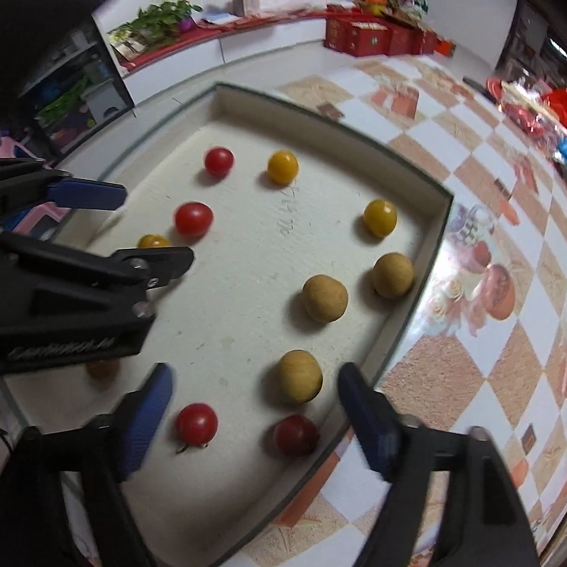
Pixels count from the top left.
Q1. If the tan round fruit at pixel 325,296 and the red cherry tomato at pixel 191,217 swapped places, which one would move leftward in the picture, the tan round fruit at pixel 325,296 or the red cherry tomato at pixel 191,217?
A1. the tan round fruit

Q2. Turn this photo 90° to the right: does the red cherry tomato at pixel 191,217 end up below or above the tan round fruit at pixel 325,296?
A2. above

